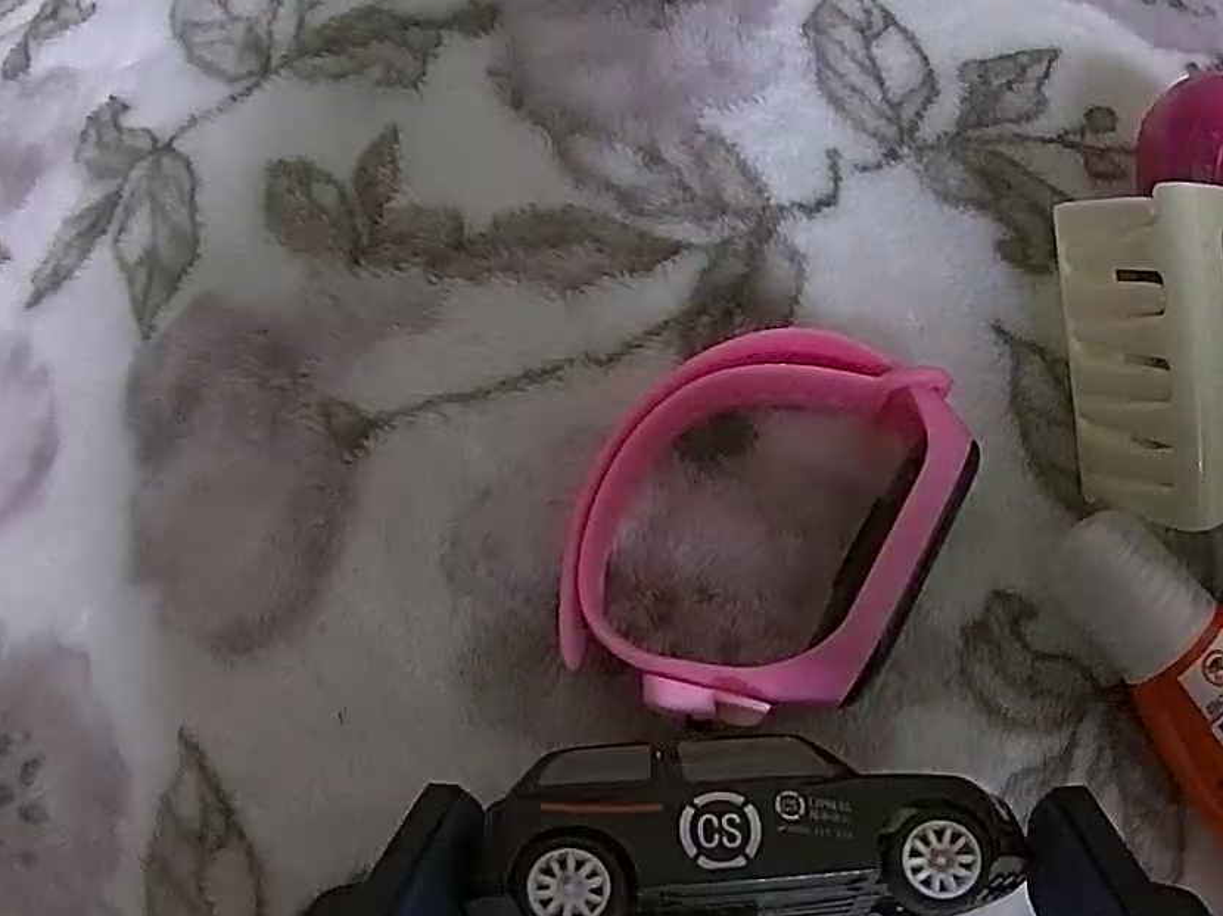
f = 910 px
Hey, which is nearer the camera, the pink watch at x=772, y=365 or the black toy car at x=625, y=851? the black toy car
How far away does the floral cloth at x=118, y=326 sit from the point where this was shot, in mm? 138 mm
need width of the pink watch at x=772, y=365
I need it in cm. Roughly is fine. 5 cm
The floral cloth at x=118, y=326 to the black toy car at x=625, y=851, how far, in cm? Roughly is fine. 14 cm
